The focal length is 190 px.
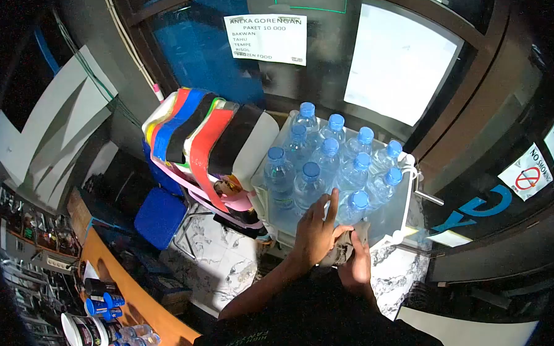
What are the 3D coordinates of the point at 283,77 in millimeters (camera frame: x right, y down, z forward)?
(65, -1070, 1923)

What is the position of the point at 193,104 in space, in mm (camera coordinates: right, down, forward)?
(-217, -182, 442)

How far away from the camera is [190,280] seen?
1.24m

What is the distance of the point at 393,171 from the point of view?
0.981 ft

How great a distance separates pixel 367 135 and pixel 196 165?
0.35 metres

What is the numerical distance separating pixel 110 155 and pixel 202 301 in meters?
2.38

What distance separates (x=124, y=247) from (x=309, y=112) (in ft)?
5.69

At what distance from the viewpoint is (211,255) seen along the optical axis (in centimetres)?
140.2

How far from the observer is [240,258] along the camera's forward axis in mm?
1376

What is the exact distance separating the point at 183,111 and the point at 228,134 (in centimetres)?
17.5

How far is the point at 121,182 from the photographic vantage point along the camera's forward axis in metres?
1.81

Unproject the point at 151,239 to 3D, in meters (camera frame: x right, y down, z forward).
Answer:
(-0.935, 0.471, 1.115)

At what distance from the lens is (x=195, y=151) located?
0.38m

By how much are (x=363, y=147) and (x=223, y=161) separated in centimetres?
29.2

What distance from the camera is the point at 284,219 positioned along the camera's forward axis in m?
0.48

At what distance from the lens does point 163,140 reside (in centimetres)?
38.7

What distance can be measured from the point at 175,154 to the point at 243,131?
174 millimetres

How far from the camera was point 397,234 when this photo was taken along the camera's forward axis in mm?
304
